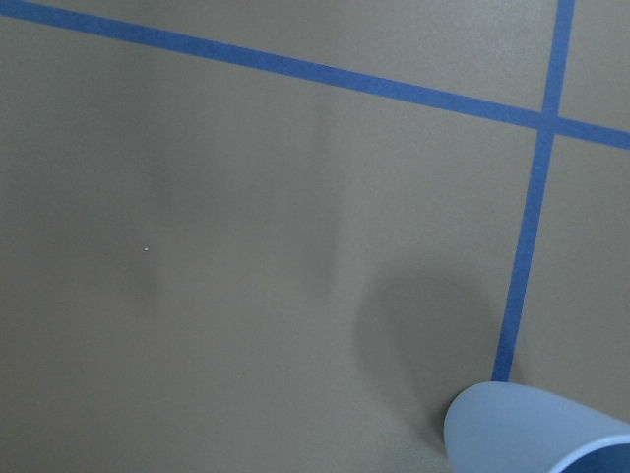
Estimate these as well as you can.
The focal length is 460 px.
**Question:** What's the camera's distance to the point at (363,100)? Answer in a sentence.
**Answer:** In camera coordinates, the point at (363,100) has a depth of 25.6 centimeters.

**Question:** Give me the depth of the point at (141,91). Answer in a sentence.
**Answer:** The point at (141,91) lies at roughly 24.8 centimeters from the camera.

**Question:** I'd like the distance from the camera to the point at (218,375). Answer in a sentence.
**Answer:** The point at (218,375) lies at roughly 25.1 centimeters from the camera.

